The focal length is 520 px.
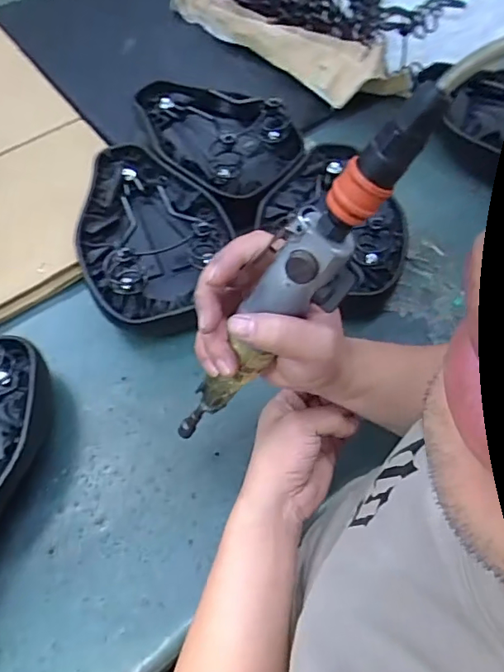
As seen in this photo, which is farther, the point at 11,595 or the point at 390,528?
the point at 11,595

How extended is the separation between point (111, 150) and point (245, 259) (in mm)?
465

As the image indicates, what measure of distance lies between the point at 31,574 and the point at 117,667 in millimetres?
126

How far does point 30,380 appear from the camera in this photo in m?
0.57

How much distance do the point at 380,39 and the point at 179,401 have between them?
0.72 meters

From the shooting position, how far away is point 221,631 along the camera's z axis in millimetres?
372

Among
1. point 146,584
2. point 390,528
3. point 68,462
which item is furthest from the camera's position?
point 68,462

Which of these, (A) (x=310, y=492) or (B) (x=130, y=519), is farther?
(B) (x=130, y=519)

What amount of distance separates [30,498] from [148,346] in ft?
0.71

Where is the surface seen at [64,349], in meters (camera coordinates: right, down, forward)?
(-0.236, 0.017, 0.653)

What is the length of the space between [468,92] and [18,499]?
2.615 ft

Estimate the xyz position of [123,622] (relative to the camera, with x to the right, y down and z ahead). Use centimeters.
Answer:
(-12.2, 27.3, 49.2)

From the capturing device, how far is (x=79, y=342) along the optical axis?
2.162ft

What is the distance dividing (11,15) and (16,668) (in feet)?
3.75

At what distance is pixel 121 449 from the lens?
0.59m

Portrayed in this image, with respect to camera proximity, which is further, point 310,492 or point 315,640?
point 310,492

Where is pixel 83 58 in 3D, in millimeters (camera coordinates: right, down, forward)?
(-384, -635, 1182)

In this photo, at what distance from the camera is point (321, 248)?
11.51 inches

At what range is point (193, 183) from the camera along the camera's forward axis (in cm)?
68.8

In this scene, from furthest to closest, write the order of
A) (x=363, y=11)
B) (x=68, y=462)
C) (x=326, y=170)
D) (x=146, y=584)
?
(x=363, y=11) > (x=326, y=170) > (x=68, y=462) > (x=146, y=584)

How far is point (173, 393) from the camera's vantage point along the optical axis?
619mm

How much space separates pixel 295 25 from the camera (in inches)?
34.23

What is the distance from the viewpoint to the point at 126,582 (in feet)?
1.67
